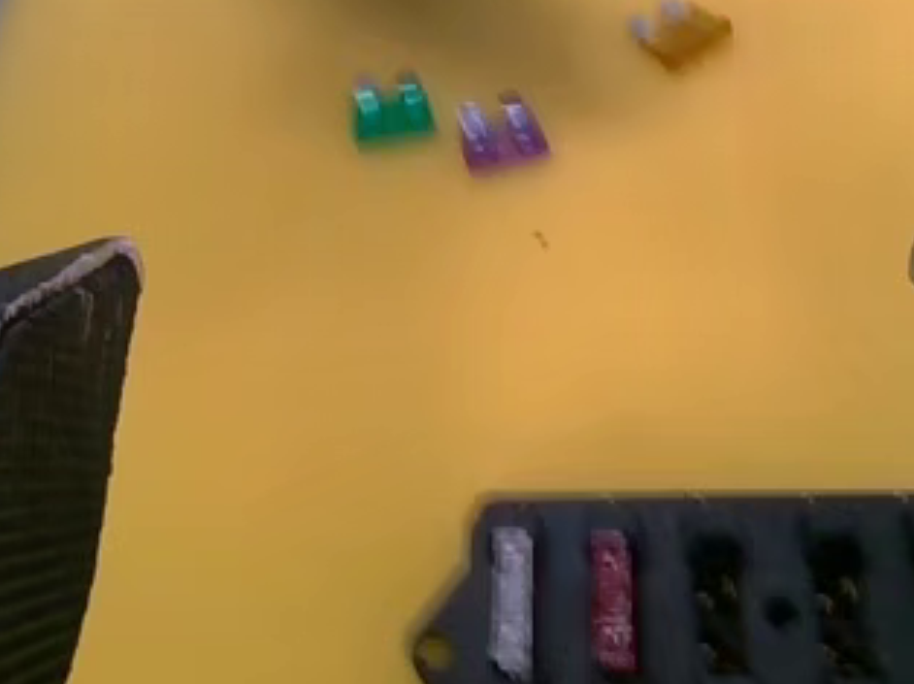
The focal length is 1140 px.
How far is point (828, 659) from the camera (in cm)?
17.3
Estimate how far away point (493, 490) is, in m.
0.222
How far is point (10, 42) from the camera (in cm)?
32.4
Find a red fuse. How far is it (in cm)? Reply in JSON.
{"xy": [612, 563], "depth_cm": 18.1}
